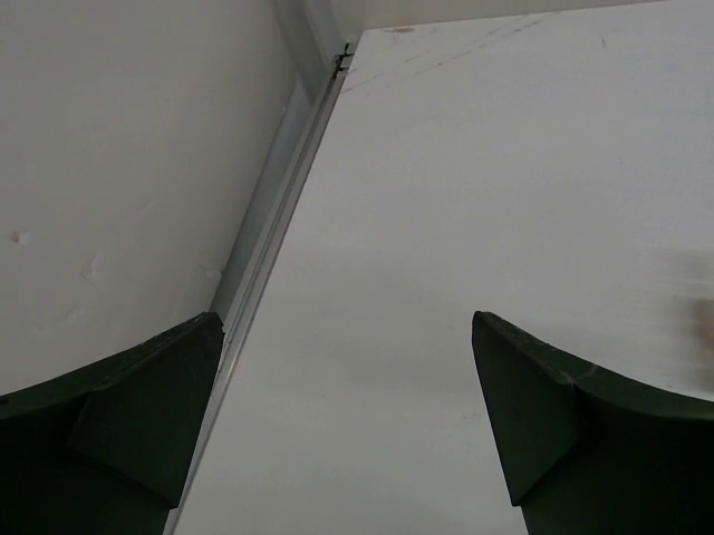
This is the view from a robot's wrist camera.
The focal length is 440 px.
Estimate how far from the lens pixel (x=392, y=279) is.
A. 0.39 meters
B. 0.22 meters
A. 0.39 meters

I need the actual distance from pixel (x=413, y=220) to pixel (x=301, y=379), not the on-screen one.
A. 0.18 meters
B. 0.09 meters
A. 0.18 meters

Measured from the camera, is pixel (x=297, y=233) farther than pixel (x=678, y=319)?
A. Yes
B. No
A. Yes

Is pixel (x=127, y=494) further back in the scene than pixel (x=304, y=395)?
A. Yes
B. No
B. No

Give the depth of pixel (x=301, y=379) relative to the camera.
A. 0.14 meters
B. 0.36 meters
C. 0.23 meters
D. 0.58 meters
B. 0.36 meters

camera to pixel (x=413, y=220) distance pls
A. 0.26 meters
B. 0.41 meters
B. 0.41 meters

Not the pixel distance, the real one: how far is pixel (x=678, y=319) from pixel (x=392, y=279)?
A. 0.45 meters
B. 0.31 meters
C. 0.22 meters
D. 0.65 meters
C. 0.22 meters

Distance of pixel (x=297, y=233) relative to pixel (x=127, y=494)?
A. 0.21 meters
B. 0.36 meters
B. 0.36 meters

